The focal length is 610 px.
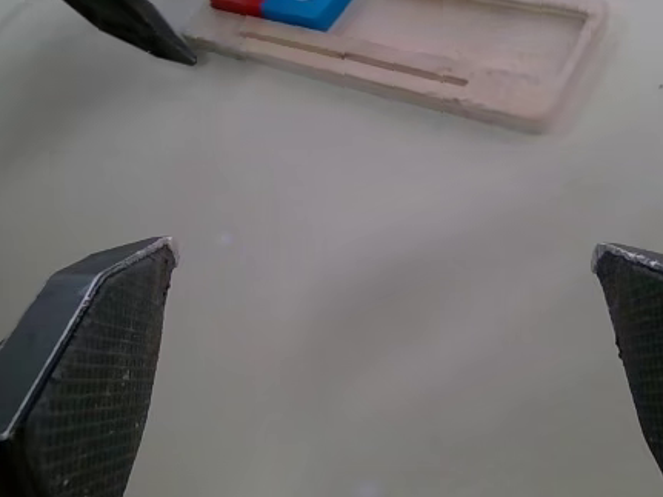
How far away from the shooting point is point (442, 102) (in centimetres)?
20.0

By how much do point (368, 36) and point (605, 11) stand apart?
0.09 metres

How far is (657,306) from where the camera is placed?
83 mm

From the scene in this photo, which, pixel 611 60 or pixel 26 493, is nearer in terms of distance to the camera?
pixel 26 493

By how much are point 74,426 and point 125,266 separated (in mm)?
23

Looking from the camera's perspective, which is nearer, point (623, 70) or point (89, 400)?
point (89, 400)

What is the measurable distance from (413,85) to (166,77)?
114 mm

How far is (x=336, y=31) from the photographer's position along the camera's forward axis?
0.24 meters

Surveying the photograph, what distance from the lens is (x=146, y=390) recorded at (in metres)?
0.09

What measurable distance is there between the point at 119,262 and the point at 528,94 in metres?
0.15

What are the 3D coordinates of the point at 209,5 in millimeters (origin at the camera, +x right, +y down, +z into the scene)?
(-55, -111, 273)

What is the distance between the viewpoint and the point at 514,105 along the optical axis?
19.1 centimetres

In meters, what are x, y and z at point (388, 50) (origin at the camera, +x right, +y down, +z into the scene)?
(0.021, -0.074, 0.222)

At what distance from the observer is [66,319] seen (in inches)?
2.67

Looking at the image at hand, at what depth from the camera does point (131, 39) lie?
26.2cm

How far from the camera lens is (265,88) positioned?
23.8 centimetres

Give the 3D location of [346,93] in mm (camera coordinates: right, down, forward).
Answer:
(6, -58, 223)

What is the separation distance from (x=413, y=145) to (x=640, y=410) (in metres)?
0.12

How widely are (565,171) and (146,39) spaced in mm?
183

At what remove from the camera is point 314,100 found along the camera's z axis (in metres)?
0.23

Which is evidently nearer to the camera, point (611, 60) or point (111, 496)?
point (111, 496)
